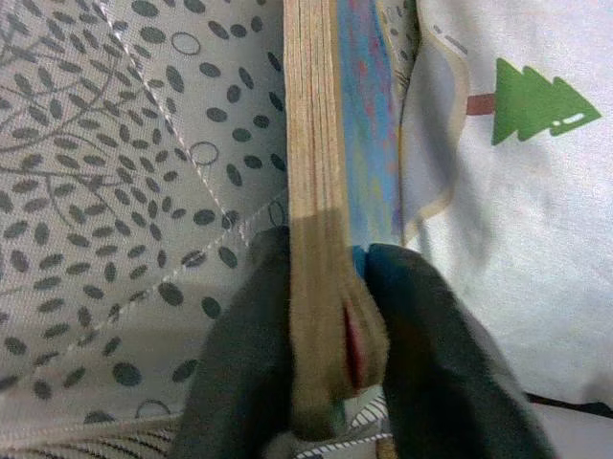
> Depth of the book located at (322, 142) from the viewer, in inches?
3.2 inches.
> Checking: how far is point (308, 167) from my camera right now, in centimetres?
8.0 centimetres.
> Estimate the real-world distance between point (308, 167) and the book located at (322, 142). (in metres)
0.007 metres.
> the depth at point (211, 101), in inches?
4.5 inches.
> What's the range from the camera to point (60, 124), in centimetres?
8.8 centimetres.
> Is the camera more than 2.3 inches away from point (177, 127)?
Yep.
